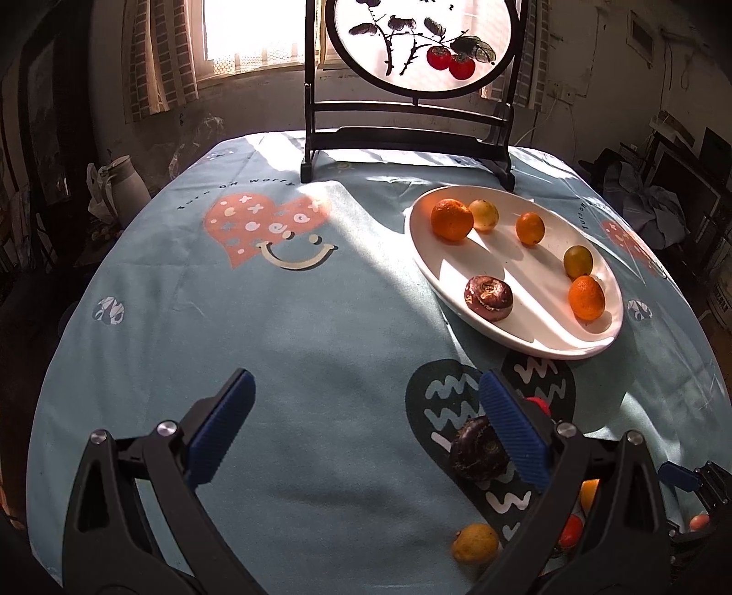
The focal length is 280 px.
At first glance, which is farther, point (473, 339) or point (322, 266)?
point (322, 266)

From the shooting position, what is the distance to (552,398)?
175 millimetres

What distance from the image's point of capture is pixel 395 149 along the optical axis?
43.6 centimetres

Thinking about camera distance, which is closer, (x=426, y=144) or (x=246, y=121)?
(x=426, y=144)

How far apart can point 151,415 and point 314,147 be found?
427mm

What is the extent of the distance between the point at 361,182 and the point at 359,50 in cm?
23.6

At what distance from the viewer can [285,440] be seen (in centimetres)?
15.4

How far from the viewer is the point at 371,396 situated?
0.179m

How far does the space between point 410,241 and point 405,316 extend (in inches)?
2.49

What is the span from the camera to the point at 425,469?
5.74 inches

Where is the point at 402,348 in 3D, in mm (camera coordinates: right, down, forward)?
(28, 43, 206)

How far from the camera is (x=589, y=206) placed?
39.2 centimetres

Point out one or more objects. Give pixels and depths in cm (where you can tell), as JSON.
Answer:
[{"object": "white oval plate", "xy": [544, 339]}, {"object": "white jug", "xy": [123, 183]}, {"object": "black-framed round painted screen", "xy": [411, 132], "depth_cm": 42.1}]

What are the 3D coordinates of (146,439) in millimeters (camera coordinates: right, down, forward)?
(-64, 43, 54)

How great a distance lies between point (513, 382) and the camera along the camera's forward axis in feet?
0.612

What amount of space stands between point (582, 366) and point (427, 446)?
161 millimetres

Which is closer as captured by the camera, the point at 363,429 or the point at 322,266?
the point at 363,429

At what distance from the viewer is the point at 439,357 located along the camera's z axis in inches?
7.90
